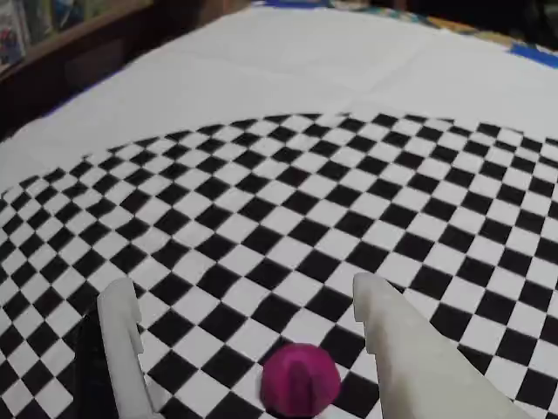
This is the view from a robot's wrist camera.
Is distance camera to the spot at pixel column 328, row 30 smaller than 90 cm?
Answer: Yes.
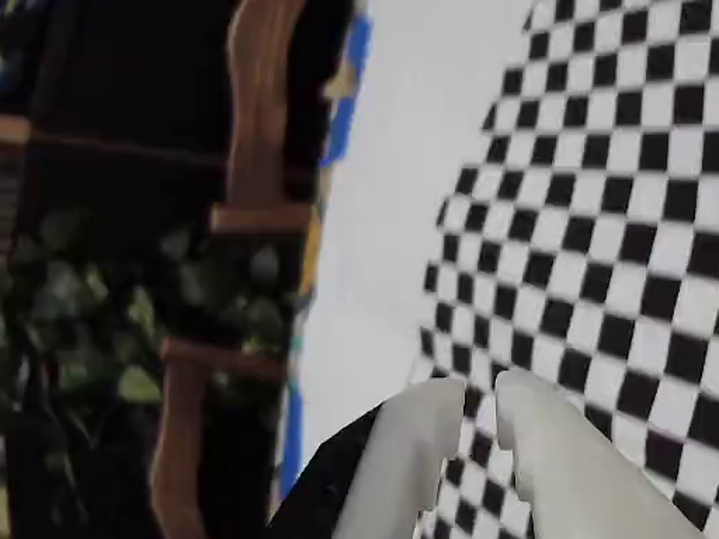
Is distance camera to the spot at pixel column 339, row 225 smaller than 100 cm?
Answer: Yes.
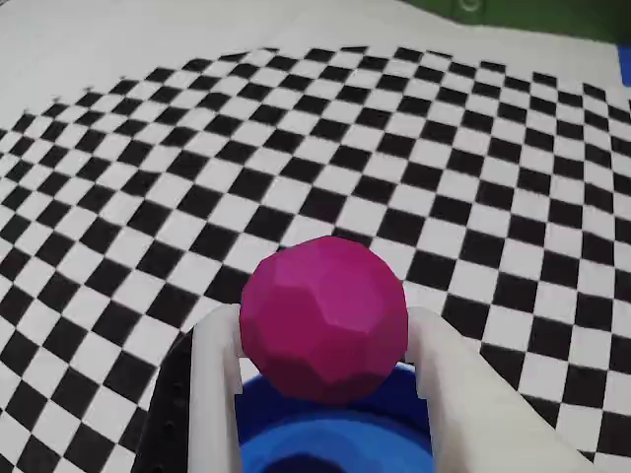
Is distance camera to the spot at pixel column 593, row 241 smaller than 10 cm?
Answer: No.
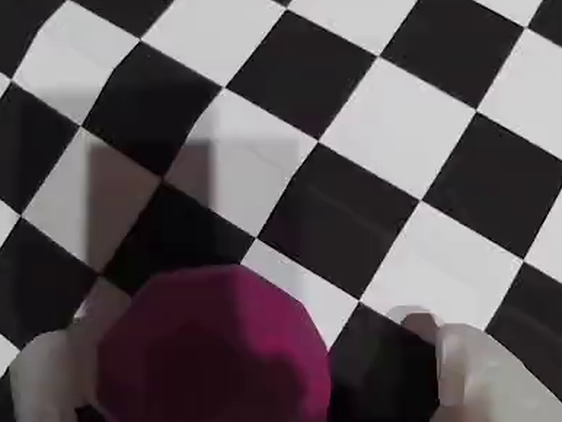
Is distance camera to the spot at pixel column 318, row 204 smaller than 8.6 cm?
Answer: No.
